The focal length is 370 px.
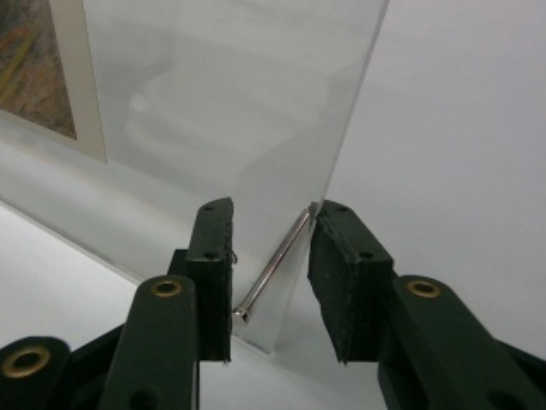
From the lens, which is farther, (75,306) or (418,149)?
(418,149)

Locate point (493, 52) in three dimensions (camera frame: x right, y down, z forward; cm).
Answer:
(15.1, -10.5, 26.7)

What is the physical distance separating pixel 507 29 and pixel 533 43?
2.2cm

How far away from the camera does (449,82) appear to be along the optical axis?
245mm

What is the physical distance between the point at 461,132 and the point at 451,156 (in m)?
0.021

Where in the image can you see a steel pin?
(272,263)

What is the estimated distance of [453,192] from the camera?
0.191 metres

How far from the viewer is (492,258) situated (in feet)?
0.554

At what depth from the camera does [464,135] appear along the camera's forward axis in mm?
215

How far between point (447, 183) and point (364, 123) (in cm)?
5.6

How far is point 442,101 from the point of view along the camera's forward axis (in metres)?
0.233

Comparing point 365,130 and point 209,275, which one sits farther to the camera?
point 365,130

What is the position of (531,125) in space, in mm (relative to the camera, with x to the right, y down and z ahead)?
(145, -45, 222)

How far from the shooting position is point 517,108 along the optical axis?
0.757 ft

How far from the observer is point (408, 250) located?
0.556 ft

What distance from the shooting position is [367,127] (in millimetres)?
217

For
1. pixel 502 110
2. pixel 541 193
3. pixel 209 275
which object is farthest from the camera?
pixel 502 110

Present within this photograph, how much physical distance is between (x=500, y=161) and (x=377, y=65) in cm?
9.9
